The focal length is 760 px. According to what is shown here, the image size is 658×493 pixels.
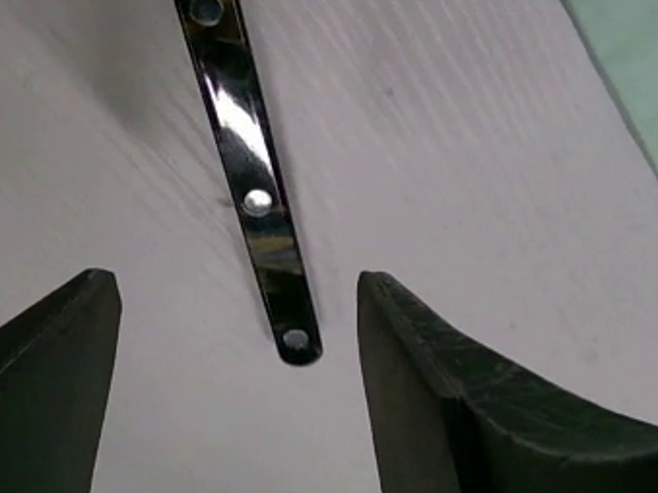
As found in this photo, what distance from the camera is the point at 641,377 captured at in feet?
0.745

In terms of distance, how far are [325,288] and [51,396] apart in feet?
0.337

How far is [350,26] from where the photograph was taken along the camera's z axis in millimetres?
154

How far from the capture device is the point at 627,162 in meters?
0.180

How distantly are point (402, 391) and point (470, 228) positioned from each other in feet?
0.303

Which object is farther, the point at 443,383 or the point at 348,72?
the point at 348,72

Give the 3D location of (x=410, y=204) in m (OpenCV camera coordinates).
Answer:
(0.019, -0.010, 0.183)

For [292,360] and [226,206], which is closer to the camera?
[226,206]

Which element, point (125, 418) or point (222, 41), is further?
point (125, 418)

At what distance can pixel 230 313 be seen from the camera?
201mm

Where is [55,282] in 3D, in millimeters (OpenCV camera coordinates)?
(-70, 9, 190)

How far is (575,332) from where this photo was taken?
0.702 ft

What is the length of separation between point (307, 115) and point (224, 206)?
0.102ft

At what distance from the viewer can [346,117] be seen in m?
0.167

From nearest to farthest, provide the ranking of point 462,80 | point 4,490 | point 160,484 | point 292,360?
point 4,490, point 462,80, point 292,360, point 160,484

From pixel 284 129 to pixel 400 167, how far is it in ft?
0.094

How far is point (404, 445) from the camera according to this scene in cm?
10.2

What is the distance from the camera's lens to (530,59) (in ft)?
0.530

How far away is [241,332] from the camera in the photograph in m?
0.206

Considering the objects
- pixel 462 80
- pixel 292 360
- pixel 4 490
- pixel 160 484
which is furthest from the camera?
pixel 160 484

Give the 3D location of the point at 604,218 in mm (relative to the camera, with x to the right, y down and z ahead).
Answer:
(66, -7, 190)

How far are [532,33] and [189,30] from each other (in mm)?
71

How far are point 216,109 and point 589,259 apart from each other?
103 mm
